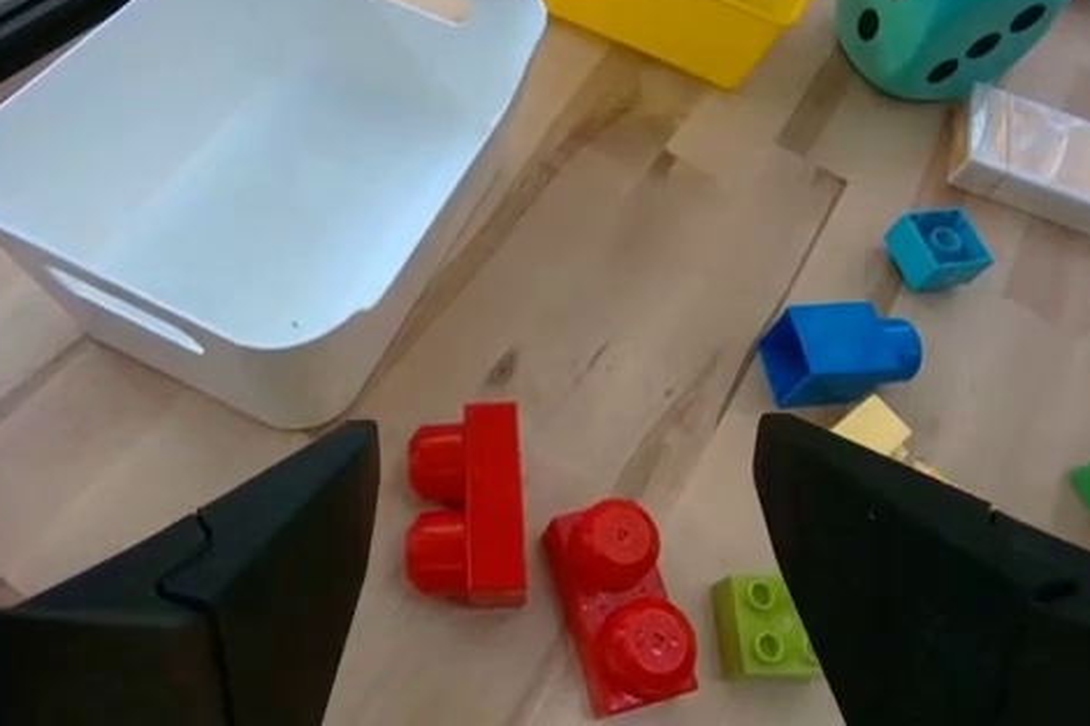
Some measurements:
Query: Kindly provide the distance between the white bin @ (223, 177) and the red block @ (464, 539). (in centimetres) Leave out the unit.
Result: 19.9
Query: The blue block @ (836, 351): how wide? (in centimetres) Leave out the unit.
Result: 4.0
Query: length the blue block @ (836, 351) please
(in centimetres) Leave out the unit.
Result: 6.1
